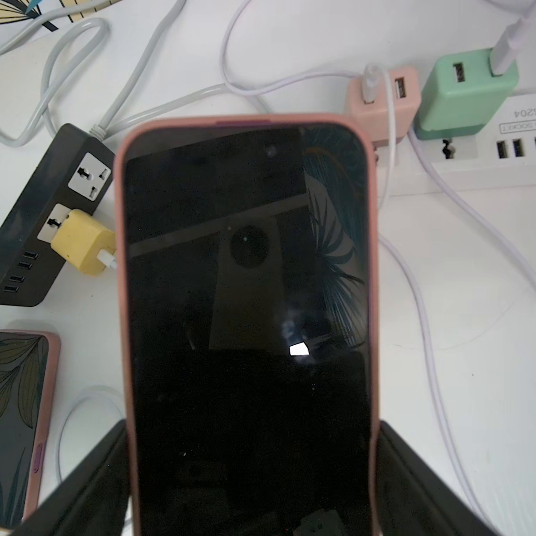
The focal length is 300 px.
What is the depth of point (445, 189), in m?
0.20
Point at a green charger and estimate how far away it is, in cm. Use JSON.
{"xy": [459, 101], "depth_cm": 17.5}
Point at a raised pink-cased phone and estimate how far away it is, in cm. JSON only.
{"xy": [247, 324], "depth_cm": 8.2}
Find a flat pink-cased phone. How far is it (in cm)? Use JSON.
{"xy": [8, 427], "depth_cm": 26.4}
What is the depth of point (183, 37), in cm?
32.1
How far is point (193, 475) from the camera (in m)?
0.08
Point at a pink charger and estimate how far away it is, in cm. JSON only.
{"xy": [404, 110], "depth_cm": 17.7}
